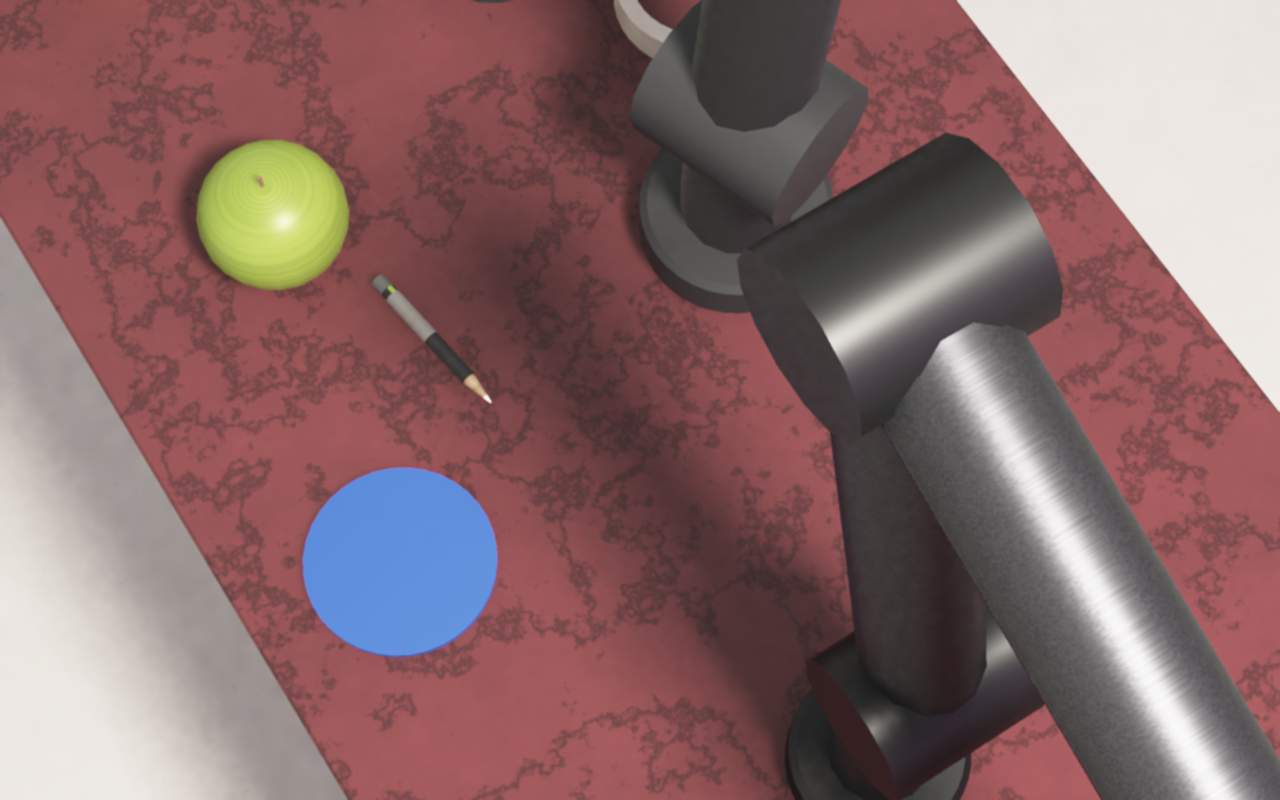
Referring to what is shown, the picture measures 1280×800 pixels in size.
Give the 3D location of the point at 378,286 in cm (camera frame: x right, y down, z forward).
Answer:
(-14.5, -6.3, 118.3)

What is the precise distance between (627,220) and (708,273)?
0.241 feet

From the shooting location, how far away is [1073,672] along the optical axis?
65.1cm

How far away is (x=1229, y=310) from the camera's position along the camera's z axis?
6.180 ft

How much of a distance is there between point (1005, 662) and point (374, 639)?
371 millimetres

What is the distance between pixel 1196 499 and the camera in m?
1.16

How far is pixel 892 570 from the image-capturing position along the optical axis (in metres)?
0.79

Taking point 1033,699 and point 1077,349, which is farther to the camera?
point 1077,349

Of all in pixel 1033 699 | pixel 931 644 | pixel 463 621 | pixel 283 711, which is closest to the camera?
pixel 931 644

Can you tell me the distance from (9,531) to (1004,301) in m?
1.33

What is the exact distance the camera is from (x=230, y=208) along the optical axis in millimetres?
1128

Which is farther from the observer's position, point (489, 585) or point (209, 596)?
point (209, 596)

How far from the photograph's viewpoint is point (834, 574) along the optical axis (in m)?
1.14

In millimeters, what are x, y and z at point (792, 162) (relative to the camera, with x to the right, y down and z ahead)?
(73, -114, 1022)

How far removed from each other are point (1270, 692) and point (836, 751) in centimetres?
25.0

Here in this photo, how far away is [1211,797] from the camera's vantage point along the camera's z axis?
64.1cm

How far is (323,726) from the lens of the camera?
110.9 centimetres
